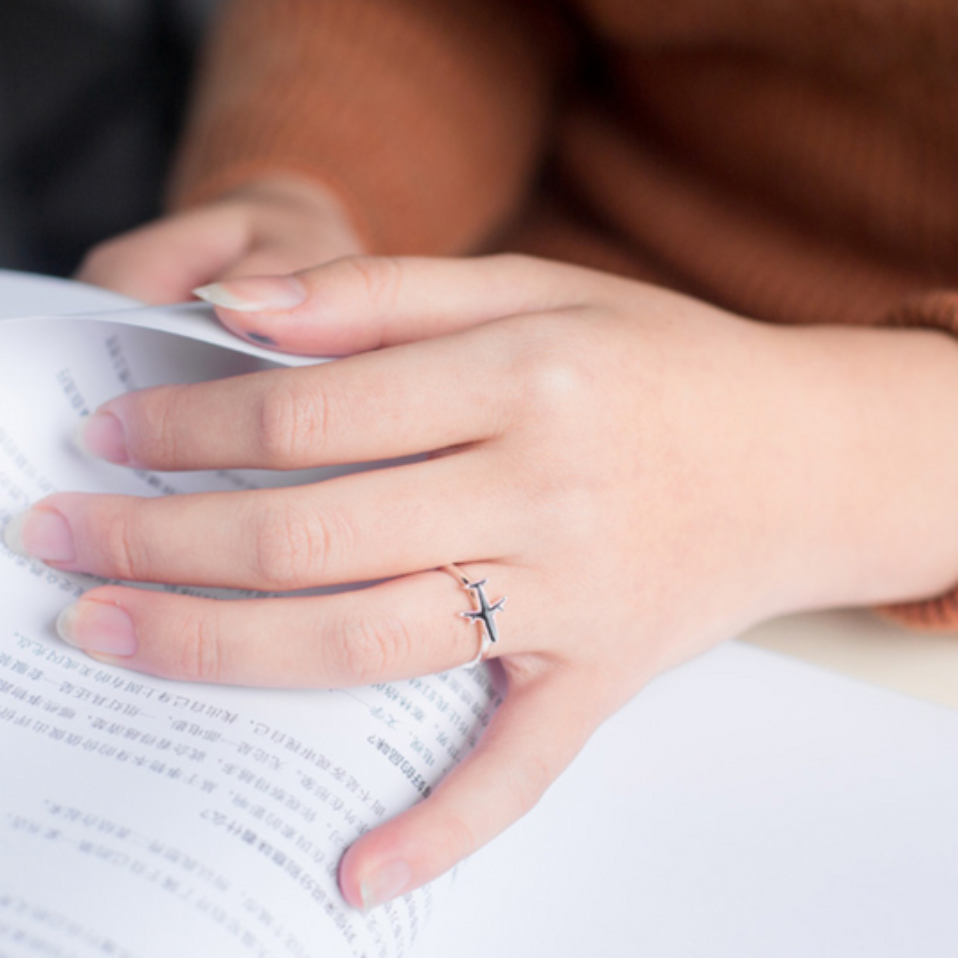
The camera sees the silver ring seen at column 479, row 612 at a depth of 26.4 centimeters.
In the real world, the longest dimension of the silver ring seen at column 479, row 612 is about 1.7 centimeters.
